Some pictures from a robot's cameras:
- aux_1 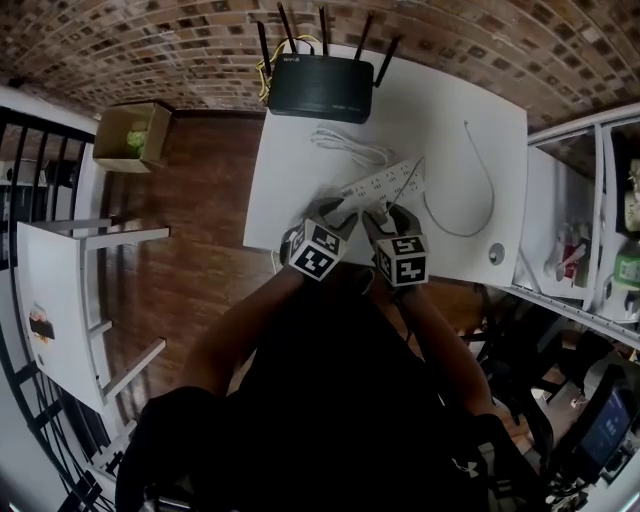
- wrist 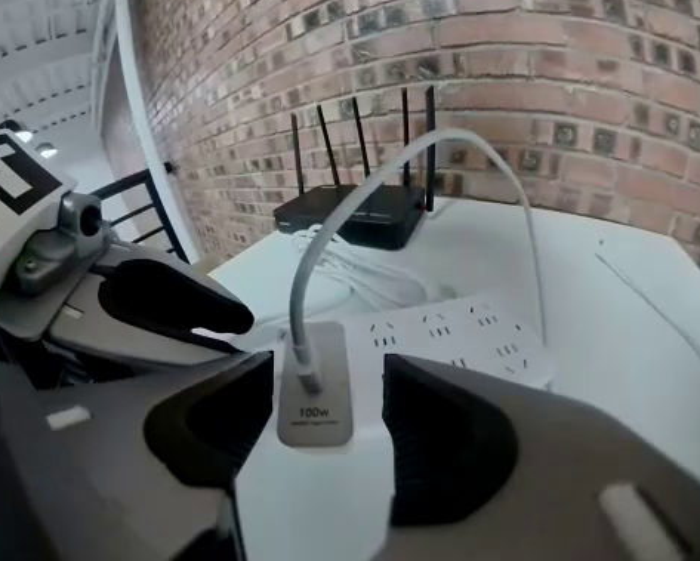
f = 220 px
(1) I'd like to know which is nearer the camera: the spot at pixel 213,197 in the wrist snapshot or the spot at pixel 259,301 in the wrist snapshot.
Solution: The spot at pixel 259,301 in the wrist snapshot
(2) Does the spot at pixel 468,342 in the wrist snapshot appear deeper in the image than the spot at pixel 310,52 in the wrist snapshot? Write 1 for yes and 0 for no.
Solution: 0
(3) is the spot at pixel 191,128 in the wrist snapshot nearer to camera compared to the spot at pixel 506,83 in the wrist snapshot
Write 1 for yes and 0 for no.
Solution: 0
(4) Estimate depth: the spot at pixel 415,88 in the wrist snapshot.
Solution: Approx. 338 millimetres
